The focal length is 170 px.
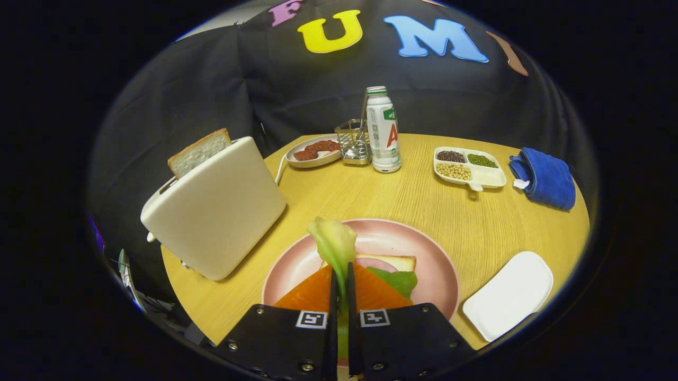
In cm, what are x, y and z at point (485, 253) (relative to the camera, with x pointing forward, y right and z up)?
(19.7, 23.1, -10.4)

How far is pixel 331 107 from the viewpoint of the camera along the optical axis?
66.8 centimetres

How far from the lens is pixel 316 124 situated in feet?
2.484

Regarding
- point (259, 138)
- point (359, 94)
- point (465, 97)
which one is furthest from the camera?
point (259, 138)

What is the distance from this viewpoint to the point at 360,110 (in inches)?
24.88

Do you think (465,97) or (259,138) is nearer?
(465,97)

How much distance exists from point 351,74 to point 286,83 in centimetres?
34.1

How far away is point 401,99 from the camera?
1.749ft

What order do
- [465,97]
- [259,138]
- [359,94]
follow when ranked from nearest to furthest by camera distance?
[465,97] → [359,94] → [259,138]

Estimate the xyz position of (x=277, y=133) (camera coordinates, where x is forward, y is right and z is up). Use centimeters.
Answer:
(88.4, -38.4, 42.5)

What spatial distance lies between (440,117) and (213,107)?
1.032 m

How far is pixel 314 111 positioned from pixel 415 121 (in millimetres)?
453

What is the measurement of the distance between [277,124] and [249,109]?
8.22 inches

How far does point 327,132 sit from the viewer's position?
30.19 inches

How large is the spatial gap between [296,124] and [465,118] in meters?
0.778

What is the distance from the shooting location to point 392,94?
535 millimetres

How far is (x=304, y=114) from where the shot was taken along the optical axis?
0.738 m

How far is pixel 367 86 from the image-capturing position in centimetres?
54.6

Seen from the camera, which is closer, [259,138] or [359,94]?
[359,94]

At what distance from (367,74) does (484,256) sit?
744mm

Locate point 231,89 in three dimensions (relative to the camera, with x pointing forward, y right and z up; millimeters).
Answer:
(600, -607, 673)

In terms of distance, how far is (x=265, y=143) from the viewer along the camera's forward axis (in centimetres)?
92.5

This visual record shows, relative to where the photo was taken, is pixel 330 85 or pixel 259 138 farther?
pixel 259 138
